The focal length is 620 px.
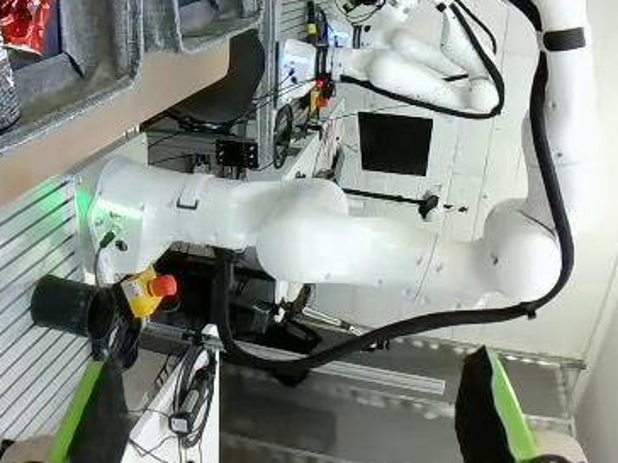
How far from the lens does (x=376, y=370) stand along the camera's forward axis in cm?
393.9

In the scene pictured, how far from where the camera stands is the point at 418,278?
0.858 metres

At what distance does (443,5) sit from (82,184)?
4.393 ft

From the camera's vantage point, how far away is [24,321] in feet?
2.700

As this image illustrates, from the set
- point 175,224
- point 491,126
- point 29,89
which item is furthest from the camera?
point 491,126

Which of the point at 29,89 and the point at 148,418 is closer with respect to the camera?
the point at 29,89

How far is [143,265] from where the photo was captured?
101.4cm

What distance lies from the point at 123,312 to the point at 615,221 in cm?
317.0

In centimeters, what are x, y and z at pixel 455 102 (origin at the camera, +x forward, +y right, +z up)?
(198.6, 49.4, 42.5)

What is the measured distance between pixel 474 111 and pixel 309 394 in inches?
95.30

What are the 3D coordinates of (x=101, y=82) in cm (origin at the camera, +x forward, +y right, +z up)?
(58.3, -20.9, 15.1)

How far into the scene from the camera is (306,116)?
236.7 centimetres

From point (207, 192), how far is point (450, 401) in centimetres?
315.0

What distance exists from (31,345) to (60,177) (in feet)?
0.844

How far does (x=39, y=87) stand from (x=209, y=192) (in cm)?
41.2

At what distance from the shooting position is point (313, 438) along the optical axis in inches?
136.74

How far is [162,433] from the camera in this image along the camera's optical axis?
112.9 centimetres

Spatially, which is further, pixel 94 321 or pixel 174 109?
pixel 174 109

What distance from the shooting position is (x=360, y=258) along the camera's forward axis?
0.862 metres

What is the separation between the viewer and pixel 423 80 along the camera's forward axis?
1994 millimetres

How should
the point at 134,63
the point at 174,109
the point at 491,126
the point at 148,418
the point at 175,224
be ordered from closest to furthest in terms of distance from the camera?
1. the point at 134,63
2. the point at 175,224
3. the point at 148,418
4. the point at 174,109
5. the point at 491,126

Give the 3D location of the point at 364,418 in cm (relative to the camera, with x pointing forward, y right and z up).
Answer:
(361.2, 34.6, -113.0)

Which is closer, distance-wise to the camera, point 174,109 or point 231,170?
point 174,109
